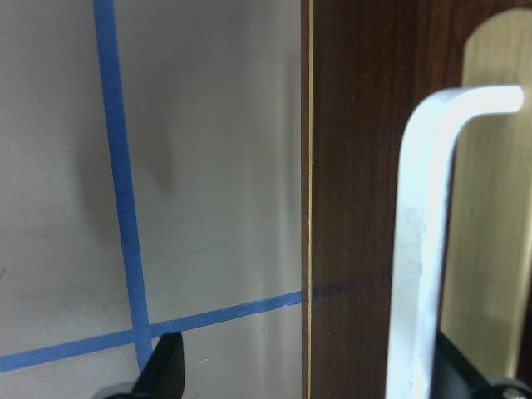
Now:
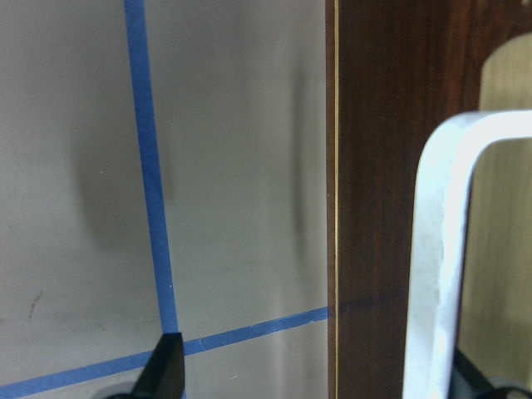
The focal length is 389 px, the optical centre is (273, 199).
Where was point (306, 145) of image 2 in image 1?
[280, 128]
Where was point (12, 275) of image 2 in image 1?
out of view
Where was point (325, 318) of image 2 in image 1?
[299, 303]
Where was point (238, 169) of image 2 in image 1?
[210, 150]
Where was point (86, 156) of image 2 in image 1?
[50, 132]
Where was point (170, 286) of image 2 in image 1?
[139, 267]
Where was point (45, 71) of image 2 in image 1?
[6, 41]
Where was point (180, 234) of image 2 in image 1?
[150, 215]
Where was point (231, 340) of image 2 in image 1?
[202, 323]
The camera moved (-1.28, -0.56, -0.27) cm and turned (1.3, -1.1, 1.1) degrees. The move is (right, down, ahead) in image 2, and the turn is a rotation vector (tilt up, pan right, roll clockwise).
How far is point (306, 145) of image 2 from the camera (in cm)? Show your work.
Match in image 1: (280, 128)
Lens distortion: small
Without the rotation = (280, 128) rotated by (-1.3, 1.1, -1.1) degrees = (286, 137)
Disparity in x = 286 - 306 = -20 px
Pixels from centre = 286 - 273 = 13 px
Depth = (focal length × move right - pixels from centre × move ahead) / disparity = (389 × (-1.28) - 13 × (-0.27)) / (-20) = (-497.92 - (-3.51)) / (-20) = -494.41 / (-20) = 24.7 cm
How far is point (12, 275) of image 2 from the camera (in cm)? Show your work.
Match in image 1: out of view, so can't triangulate
Depth by eye ≈ 20.7 cm
